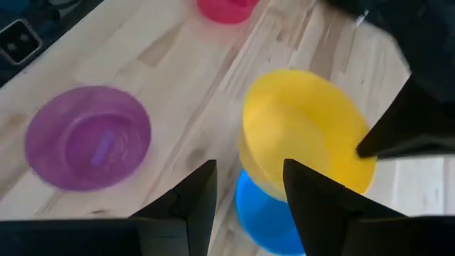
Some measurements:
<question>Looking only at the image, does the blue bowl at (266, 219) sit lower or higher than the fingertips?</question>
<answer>lower</answer>
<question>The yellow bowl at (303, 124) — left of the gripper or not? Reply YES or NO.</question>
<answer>NO</answer>
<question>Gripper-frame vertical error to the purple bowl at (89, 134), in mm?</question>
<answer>49 mm down</answer>
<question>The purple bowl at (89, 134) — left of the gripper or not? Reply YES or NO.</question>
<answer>YES</answer>
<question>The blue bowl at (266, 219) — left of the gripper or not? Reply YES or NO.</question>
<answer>NO</answer>
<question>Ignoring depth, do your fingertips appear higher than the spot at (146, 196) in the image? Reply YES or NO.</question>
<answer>YES</answer>
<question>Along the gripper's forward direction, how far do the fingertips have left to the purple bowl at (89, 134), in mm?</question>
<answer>166 mm</answer>
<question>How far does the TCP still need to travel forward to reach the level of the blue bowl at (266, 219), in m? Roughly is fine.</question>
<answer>0.14 m</answer>
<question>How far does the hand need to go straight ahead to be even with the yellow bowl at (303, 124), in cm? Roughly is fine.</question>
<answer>11 cm</answer>
